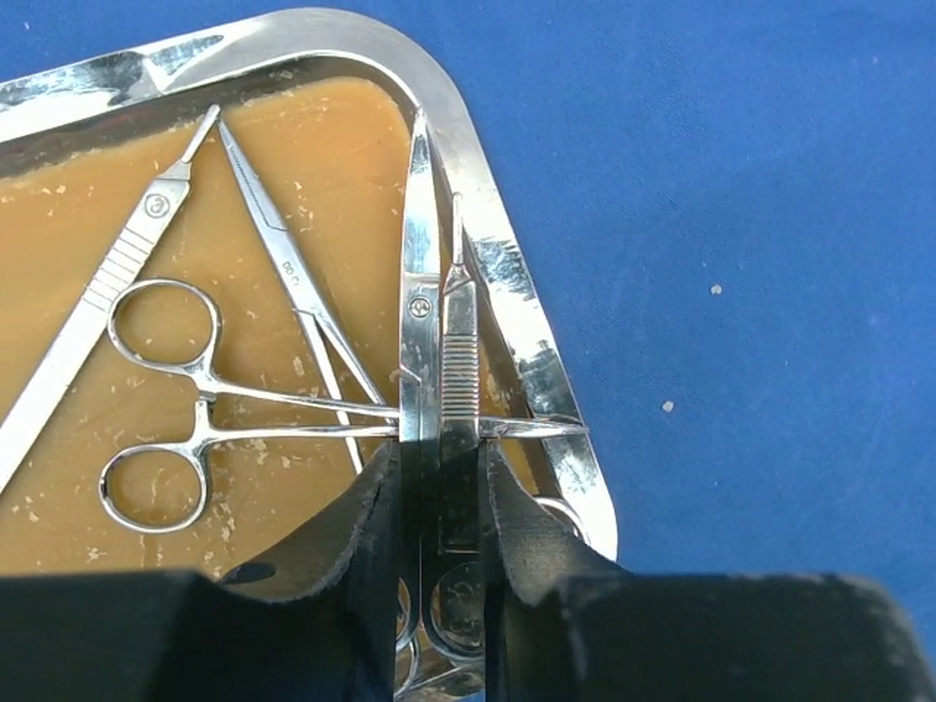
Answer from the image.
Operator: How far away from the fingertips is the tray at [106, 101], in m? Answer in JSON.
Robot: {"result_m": 0.121}
